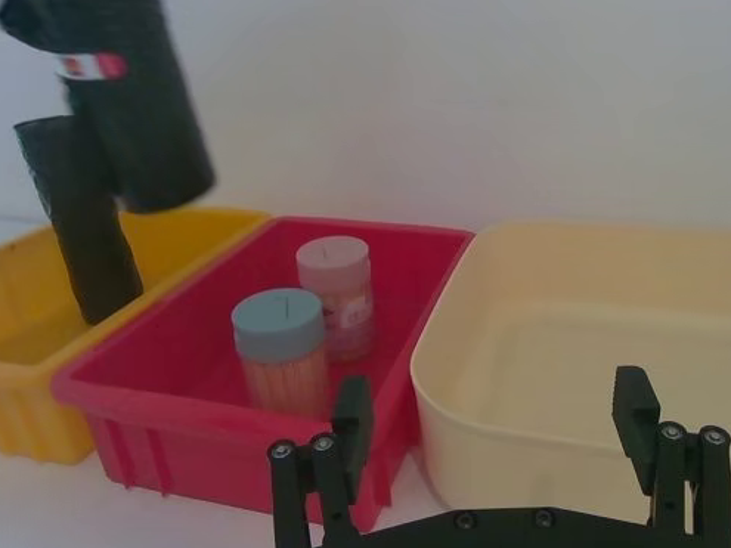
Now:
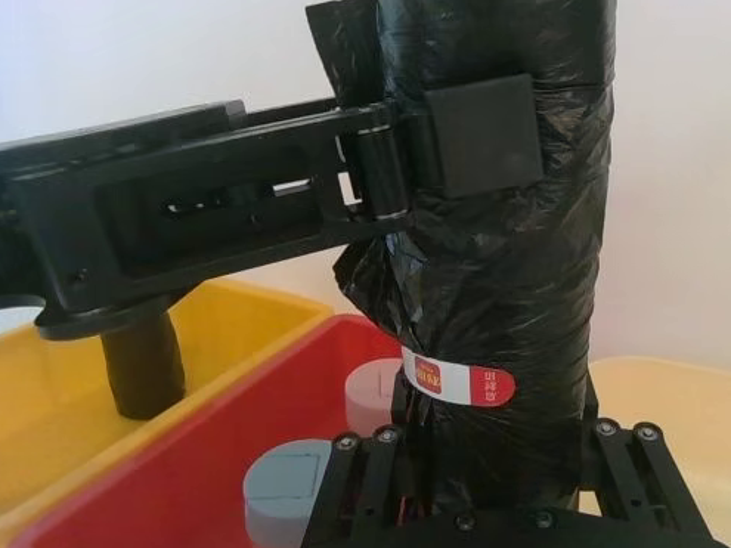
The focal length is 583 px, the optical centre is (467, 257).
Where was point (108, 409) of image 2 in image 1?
[75, 319]
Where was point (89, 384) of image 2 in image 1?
[51, 304]
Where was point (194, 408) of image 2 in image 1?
[169, 288]
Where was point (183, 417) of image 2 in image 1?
[162, 295]
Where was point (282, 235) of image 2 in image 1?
moved
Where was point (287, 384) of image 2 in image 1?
[242, 272]
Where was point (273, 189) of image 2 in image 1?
moved
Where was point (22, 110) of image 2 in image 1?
out of view
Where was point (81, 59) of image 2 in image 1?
out of view
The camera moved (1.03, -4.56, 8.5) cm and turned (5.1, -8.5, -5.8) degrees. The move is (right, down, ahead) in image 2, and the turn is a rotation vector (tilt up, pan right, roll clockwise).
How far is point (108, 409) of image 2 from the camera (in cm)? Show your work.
Match in image 1: (75, 319)
Lens distortion: small
With the camera's turn undone = (75, 319) rotated by (-5.1, 8.5, 5.8) degrees = (180, 332)
Disparity in y = 332 − 409 = -77 px
Pixels from centre = 332 − 257 = 75 px
Depth = (focal length × move down − pixels from centre × move ahead) ÷ disparity = (583 × (-4.56) − 75 × 8.5) ÷ (-77) = (-2658.48 − 637.5) ÷ (-77) = -3295.98 ÷ (-77) = 42.8 cm
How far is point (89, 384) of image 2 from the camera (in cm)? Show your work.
Match in image 1: (51, 304)
Lens distortion: small
With the camera's turn undone = (51, 304) rotated by (-5.1, 8.5, 5.8) degrees = (162, 315)
Disparity in x = 162 − 89 = 73 px
Pixels from centre = 162 − 467 = -305 px
Depth = (focal length × move right − pixels from centre × move ahead) ÷ disparity = (583 × 1.03 − (-305) × 8.5) ÷ 73 = (600.49 − (-2592.5)) ÷ 73 = 3192.99 ÷ 73 = 43.7 cm
